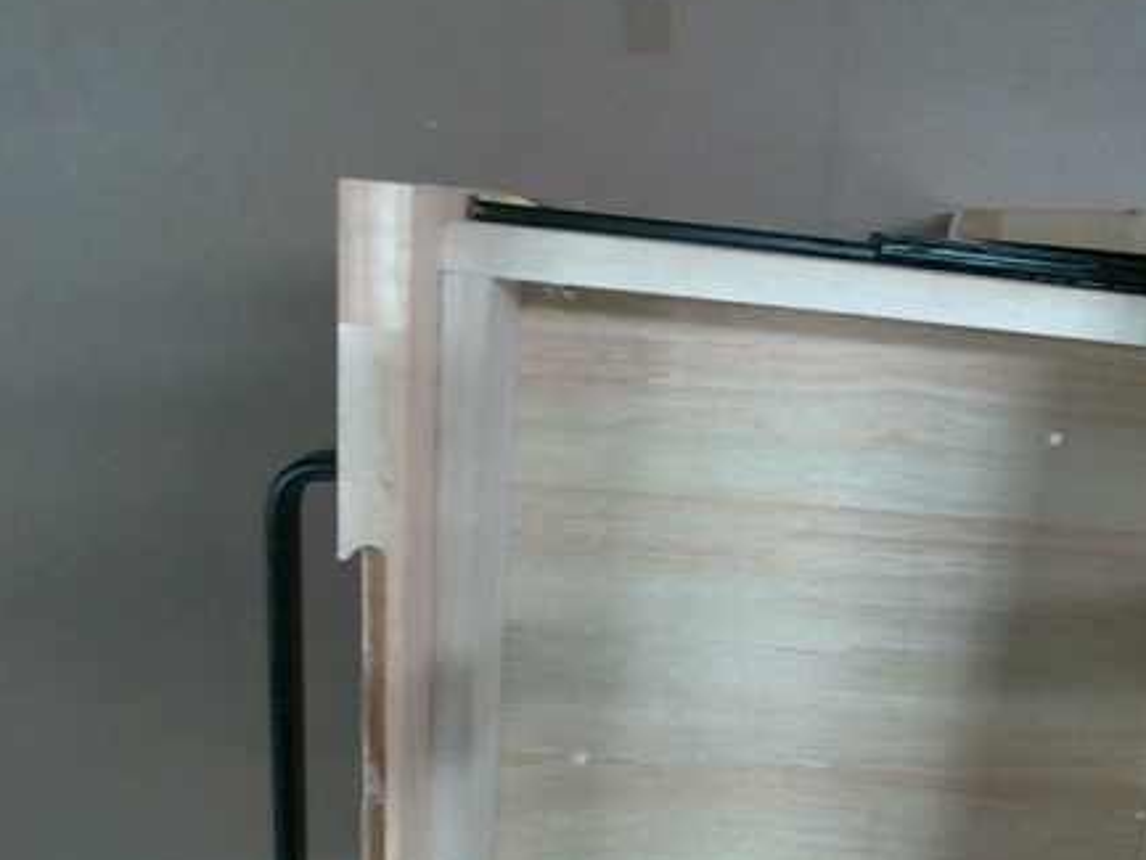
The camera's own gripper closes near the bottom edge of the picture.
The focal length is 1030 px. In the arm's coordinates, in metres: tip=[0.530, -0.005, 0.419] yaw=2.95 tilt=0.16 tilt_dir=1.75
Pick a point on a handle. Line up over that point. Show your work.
Handle: pixel (287, 673)
Where the gripper would land: (647, 498)
Offset right in the picture: about -0.113 m
Offset up in the picture: about -0.038 m
Picture right, in the arm's axes = (cos(yaw), sin(yaw)) = (cos(2.95), sin(2.95)) = (-0.982, 0.190)
Picture up, in the arm's axes = (-sin(yaw), cos(yaw)) = (-0.190, -0.982)
Move = offset right * picture right + offset up * picture up = -0.113 * (-0.982, 0.190) + (-0.038) * (-0.190, -0.982) = (0.118, 0.016) m
Goal = tip + move = (0.530, -0.005) + (0.118, 0.016) = (0.648, 0.011) m
Length of the move = sqrt(0.118^2 + 0.016^2) = 0.119 m
Lined up to begin with (within 0.02 m)? 0.119 >= 0.02, so no
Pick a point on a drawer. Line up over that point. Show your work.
Drawer: pixel (845, 673)
Where the gripper would land: (647, 498)
Offset right in the picture: about 0.072 m
Offset up in the picture: about -0.072 m
Picture right, in the arm's axes = (cos(yaw), sin(yaw)) = (cos(2.95), sin(2.95)) = (-0.982, 0.190)
Picture up, in the arm's axes = (-sin(yaw), cos(yaw)) = (-0.190, -0.982)
Move = offset right * picture right + offset up * picture up = 0.072 * (-0.982, 0.190) + (-0.072) * (-0.190, -0.982) = (-0.057, 0.084) m
Goal = tip + move = (0.530, -0.005) + (-0.057, 0.084) = (0.473, 0.079) m
Length of the move = sqrt((-0.057)^2 + 0.084^2) = 0.102 m
Lined up to begin with (within 0.02 m)? 0.102 >= 0.02, so no
